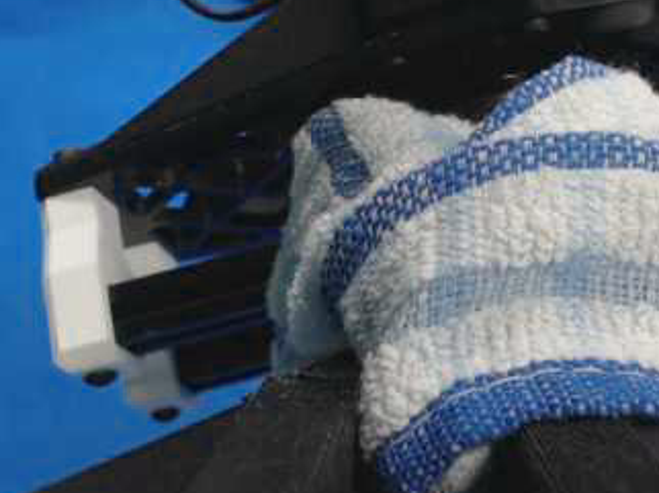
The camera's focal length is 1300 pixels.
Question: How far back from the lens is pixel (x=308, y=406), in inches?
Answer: 4.9 in

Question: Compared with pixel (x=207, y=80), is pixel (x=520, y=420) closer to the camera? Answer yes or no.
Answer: yes

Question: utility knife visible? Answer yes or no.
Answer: no

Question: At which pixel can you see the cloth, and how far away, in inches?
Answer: (x=608, y=244), 5.1 in

